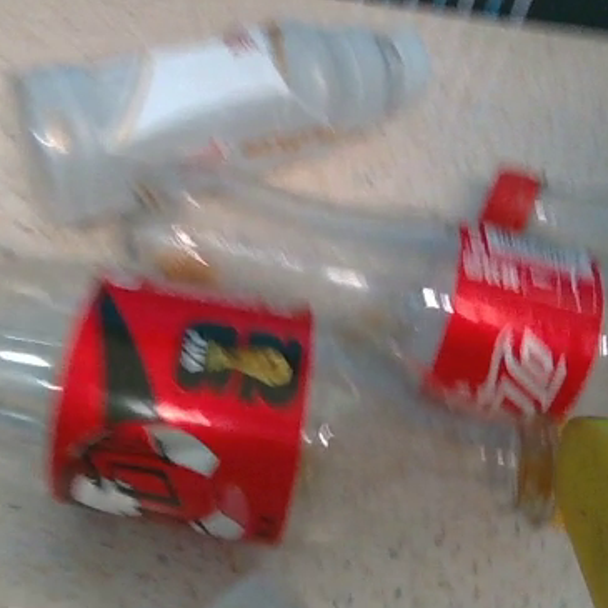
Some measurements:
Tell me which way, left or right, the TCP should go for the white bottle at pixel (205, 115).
left
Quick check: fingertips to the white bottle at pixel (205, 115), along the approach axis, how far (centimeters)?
18.3
